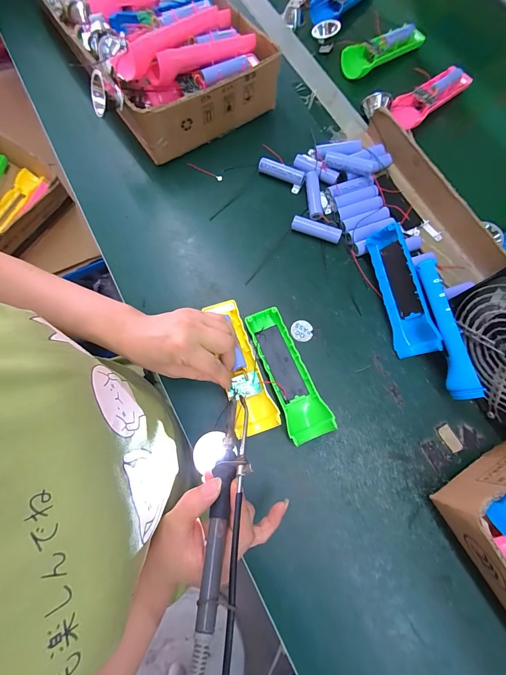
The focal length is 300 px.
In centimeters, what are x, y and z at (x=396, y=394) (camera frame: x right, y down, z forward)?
(17.0, 6.8, 35.5)

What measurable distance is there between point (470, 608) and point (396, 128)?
560 mm

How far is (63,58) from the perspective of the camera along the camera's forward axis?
493mm

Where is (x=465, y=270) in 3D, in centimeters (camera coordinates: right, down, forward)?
(28.0, -8.8, 39.4)

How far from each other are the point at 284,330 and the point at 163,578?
0.842ft

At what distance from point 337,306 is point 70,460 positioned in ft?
1.040

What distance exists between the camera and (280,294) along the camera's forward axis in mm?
383

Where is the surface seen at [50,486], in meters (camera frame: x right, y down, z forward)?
(-0.113, 0.083, 0.167)

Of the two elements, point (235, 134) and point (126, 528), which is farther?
point (235, 134)

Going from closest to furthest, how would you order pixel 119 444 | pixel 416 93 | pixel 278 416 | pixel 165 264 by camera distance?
pixel 119 444 → pixel 278 416 → pixel 165 264 → pixel 416 93

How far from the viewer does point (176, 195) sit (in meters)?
0.427

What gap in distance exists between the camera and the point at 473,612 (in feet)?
0.963

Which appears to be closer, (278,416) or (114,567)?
(114,567)

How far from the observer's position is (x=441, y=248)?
401mm

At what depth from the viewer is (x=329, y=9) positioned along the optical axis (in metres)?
0.506

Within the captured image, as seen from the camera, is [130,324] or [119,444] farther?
[130,324]

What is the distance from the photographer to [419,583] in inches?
11.94

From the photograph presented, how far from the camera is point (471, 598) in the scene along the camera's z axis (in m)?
0.297

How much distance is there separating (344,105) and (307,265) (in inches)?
11.19

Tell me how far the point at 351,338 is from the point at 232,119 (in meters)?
0.357

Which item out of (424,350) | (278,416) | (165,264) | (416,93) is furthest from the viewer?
(416,93)

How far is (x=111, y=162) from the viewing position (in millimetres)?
442

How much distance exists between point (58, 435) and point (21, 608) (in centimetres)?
7.8
